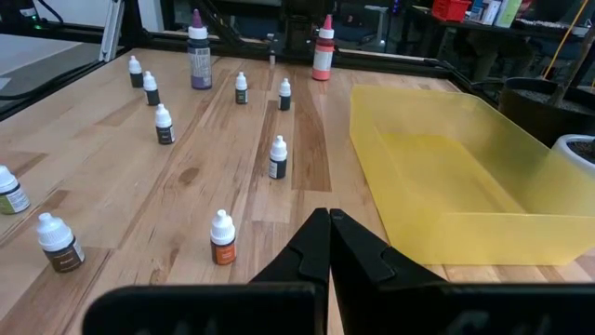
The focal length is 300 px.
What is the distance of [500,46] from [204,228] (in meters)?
3.065

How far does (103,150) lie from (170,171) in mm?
95

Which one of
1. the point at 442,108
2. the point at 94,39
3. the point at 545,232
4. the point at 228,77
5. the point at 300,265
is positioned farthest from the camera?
the point at 94,39

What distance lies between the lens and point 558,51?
2153mm

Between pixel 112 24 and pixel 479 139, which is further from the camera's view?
pixel 112 24

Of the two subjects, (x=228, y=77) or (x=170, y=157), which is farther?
(x=228, y=77)

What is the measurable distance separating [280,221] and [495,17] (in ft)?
9.493

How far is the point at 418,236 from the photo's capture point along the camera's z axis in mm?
239

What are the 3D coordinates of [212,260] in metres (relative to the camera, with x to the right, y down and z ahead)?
(-0.068, 0.074, 0.242)

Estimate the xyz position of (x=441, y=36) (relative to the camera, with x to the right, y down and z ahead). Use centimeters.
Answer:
(135.3, -123.2, 278.7)

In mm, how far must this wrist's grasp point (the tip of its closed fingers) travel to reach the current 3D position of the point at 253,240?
166

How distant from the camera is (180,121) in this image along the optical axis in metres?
0.428

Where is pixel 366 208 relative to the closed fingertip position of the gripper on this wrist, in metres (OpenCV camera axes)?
(0.062, 0.023, 0.201)

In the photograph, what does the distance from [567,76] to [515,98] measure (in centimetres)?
6.1

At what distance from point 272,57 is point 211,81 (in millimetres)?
188

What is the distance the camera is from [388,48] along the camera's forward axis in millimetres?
3304

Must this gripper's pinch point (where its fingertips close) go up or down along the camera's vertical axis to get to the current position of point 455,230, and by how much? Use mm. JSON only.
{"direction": "down", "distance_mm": 30}

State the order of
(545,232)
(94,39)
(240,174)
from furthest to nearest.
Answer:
(94,39) → (240,174) → (545,232)

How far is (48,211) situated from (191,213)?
0.126m

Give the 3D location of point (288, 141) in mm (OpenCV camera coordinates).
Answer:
(-11, -36, 407)

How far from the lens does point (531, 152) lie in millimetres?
327

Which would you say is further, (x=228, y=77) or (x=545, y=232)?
(x=228, y=77)

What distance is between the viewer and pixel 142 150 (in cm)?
36.0

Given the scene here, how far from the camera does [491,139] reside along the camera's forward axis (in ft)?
1.283

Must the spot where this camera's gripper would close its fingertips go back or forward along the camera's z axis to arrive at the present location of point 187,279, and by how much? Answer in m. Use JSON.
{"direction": "forward", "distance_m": 0.116}

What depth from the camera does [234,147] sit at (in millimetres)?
384

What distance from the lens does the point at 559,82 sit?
15.04 inches
